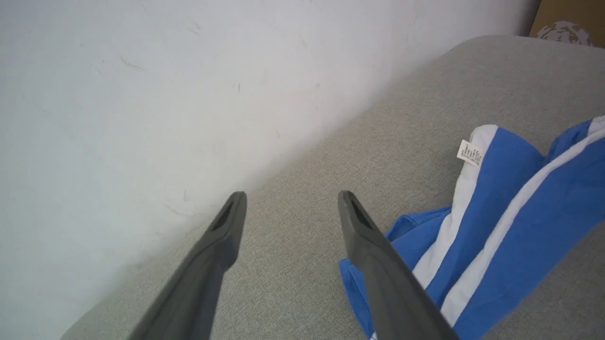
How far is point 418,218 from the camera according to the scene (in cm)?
24.1

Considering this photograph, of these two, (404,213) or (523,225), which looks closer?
(523,225)

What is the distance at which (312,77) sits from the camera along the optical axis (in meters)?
0.471

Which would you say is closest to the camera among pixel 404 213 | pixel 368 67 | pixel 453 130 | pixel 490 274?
pixel 490 274

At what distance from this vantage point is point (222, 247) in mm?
79

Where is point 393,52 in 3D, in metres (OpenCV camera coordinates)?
(0.221, -0.269, 0.557)

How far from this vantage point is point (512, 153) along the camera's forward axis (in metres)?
0.234

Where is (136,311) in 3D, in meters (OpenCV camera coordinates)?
(-0.236, 0.211, 0.317)

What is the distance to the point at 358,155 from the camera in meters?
0.373

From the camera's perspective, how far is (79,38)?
25.8 centimetres

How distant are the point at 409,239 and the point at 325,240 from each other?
9.8 cm

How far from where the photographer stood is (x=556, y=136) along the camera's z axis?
0.277 m

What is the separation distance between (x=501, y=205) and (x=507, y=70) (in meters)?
0.323

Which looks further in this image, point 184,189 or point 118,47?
point 184,189

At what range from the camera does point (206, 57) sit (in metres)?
0.346

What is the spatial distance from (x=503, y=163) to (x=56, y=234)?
0.633 meters

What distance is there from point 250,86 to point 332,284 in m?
0.336
